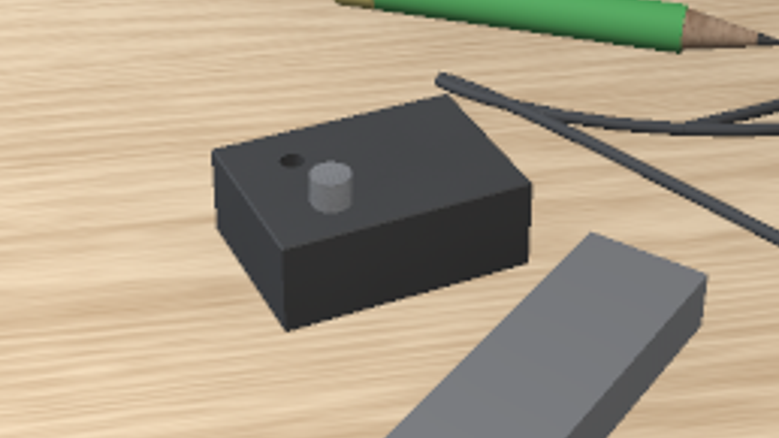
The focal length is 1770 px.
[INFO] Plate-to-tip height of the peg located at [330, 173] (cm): 0.8
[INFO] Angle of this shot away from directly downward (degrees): 55
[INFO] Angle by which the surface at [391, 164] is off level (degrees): 0
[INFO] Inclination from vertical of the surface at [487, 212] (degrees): 1
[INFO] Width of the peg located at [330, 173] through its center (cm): 1.0
